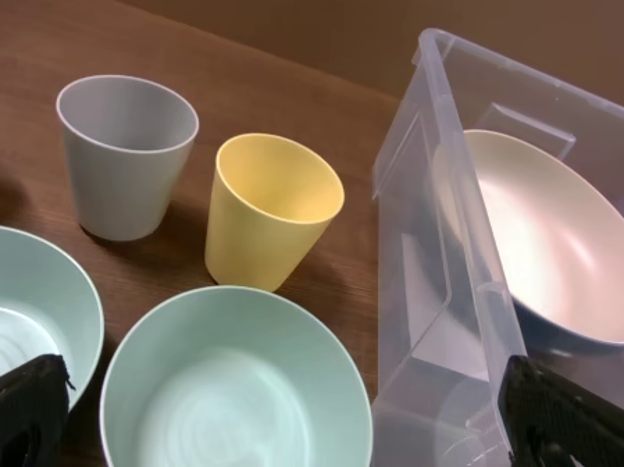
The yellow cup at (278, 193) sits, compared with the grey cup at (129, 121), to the right in the photo.
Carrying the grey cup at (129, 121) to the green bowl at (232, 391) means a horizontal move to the right in the frame.
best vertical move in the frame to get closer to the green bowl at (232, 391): down
